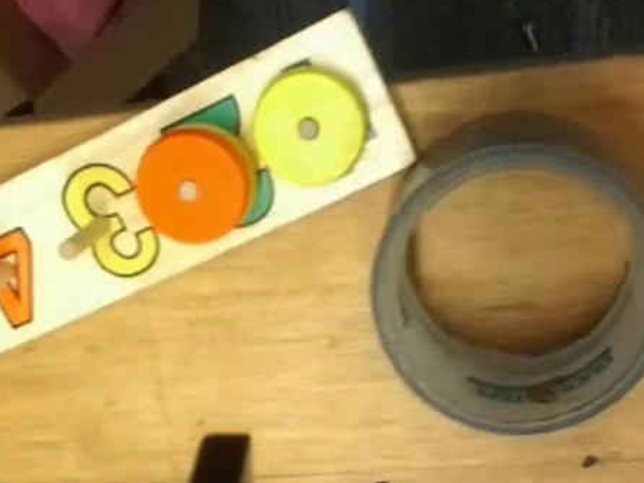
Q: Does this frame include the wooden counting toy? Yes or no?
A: Yes.
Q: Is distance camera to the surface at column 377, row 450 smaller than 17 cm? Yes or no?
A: No.
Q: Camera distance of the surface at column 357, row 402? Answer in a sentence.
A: The photo places the surface at column 357, row 402 at a depth of 38.8 cm.
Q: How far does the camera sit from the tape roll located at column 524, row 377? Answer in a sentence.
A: The photo places the tape roll located at column 524, row 377 at a depth of 35.4 cm.
